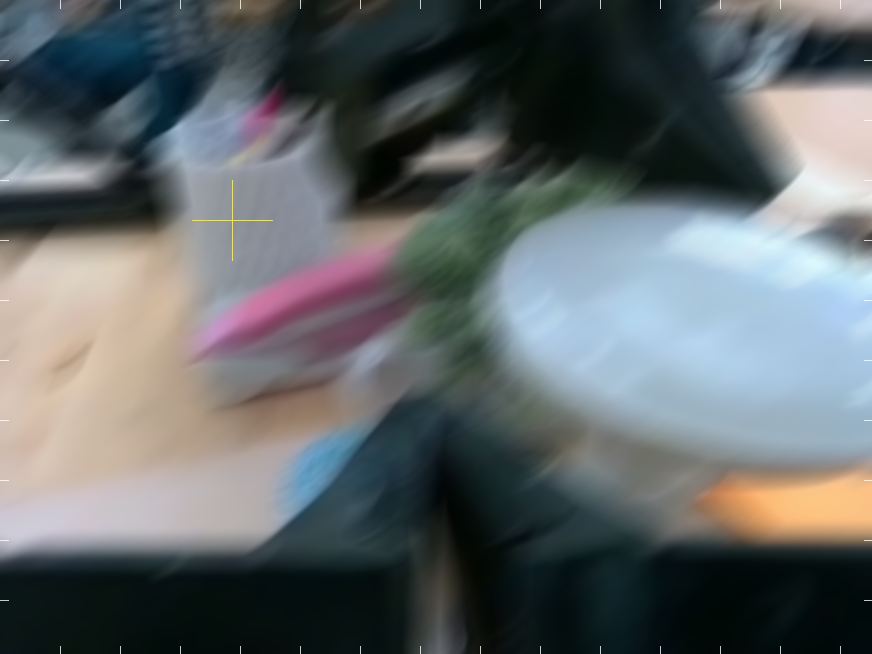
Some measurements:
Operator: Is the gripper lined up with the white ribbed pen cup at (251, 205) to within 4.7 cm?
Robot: No
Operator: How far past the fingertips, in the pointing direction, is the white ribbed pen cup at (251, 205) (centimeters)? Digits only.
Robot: 27.4
